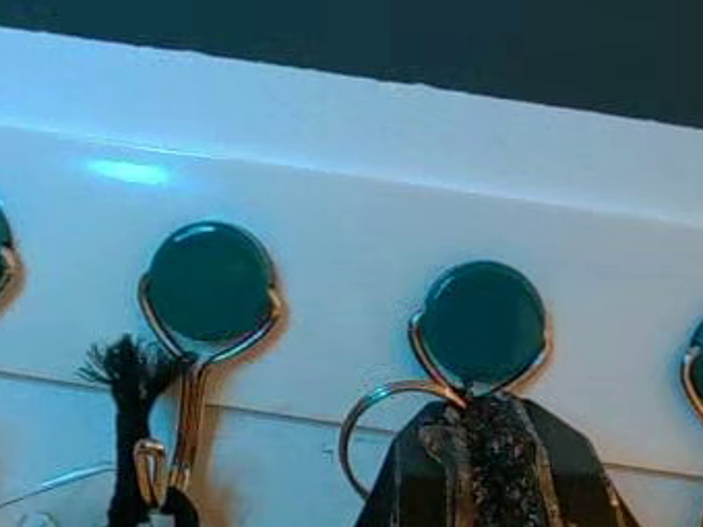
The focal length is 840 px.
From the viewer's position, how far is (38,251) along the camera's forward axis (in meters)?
0.132

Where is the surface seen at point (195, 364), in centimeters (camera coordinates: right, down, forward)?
(-2.3, 1.5, 12.6)

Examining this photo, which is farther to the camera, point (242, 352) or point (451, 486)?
point (242, 352)

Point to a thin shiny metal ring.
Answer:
[373, 426]

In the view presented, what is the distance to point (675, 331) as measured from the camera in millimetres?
124

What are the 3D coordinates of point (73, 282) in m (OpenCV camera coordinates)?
(-0.043, 0.003, 0.131)

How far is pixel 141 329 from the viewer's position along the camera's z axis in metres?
0.130

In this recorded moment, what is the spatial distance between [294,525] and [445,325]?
39 mm

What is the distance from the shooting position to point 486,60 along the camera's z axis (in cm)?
13.0

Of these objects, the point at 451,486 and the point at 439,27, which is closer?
the point at 451,486

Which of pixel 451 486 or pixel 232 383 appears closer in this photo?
pixel 451 486

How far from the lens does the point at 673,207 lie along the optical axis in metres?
0.125

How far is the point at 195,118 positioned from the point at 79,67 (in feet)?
0.066

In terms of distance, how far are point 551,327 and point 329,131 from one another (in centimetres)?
4.5

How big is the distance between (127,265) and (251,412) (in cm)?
3.0

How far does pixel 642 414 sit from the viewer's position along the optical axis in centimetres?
12.3

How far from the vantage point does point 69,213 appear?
0.132 meters

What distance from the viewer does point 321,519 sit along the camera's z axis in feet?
0.415
